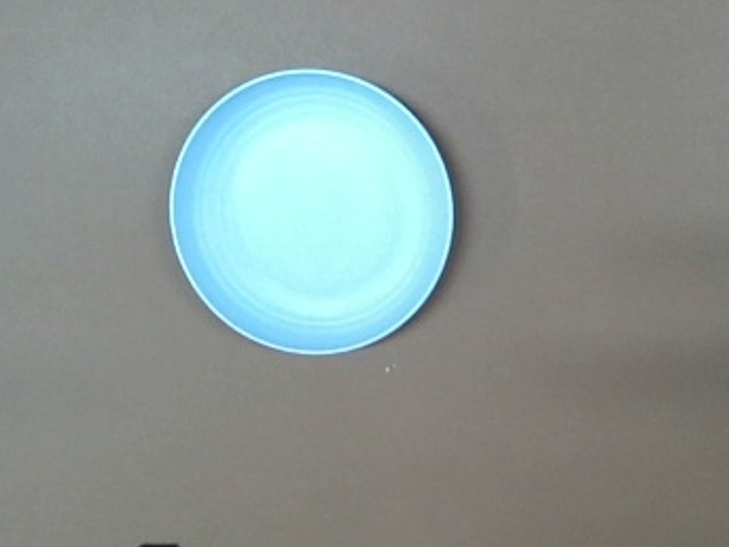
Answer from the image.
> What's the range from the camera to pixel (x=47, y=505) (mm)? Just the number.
673
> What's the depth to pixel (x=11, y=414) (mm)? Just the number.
666
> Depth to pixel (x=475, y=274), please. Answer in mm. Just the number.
593
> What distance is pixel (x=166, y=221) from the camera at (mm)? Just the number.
623
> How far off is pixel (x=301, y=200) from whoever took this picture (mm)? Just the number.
599
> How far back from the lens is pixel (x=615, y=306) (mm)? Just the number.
580
